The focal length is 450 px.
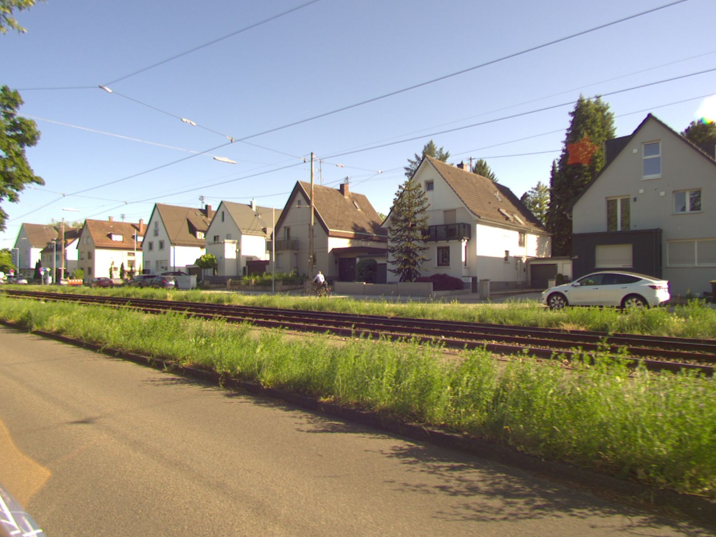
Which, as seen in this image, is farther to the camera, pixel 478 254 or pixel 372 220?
pixel 372 220

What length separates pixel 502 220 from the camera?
121ft

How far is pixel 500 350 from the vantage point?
995 centimetres

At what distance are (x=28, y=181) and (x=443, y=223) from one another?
1045 inches

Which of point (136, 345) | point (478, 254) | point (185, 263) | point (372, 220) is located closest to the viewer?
point (136, 345)

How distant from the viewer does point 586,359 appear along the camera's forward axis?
8.66m

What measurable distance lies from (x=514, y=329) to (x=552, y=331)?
99cm

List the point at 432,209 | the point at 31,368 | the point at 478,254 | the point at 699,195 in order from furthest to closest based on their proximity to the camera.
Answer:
1. the point at 432,209
2. the point at 478,254
3. the point at 699,195
4. the point at 31,368

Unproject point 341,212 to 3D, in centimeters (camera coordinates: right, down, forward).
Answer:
(-173, -570, 4712)

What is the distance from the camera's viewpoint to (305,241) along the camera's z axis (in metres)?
44.4

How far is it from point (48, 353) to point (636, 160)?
28.8 meters

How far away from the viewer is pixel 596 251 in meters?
26.1

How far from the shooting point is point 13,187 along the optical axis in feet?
82.9

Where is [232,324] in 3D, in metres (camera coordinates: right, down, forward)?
(-4.72, 2.05, 17.08)

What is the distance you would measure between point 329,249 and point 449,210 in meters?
13.0

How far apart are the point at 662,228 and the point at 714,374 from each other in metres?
22.1

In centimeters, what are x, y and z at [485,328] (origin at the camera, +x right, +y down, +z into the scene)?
(374, 172, 1336)

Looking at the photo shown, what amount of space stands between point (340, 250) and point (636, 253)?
25.3 m

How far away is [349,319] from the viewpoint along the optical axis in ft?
55.4

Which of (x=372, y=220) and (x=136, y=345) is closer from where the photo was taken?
(x=136, y=345)

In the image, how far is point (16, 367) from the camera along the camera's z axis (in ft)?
27.0

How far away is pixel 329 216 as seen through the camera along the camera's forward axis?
147 ft

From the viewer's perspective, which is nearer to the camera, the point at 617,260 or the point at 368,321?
the point at 368,321
